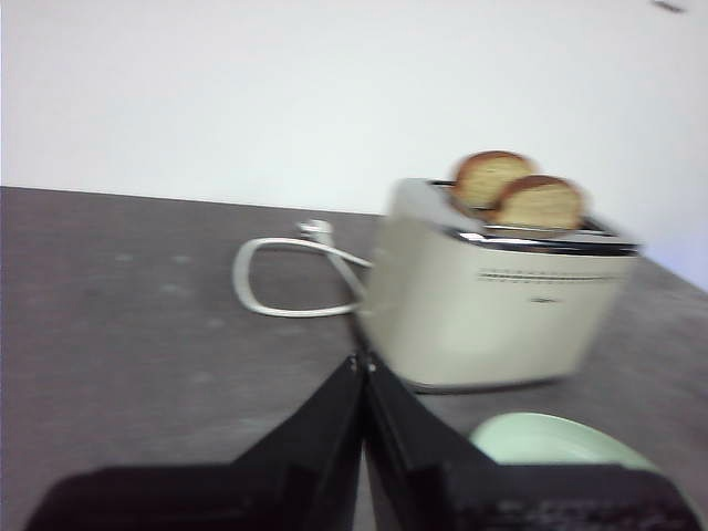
closest to cam between the spot at pixel <256, 352> and the spot at pixel <466, 122>? Looks like the spot at pixel <256, 352>.
hey which is further back, the spot at pixel <649, 226> or the spot at pixel <326, 502> It would be the spot at pixel <649, 226>.
is the spot at pixel <116, 225> closer than 90 cm to the camera
Return a boolean. true
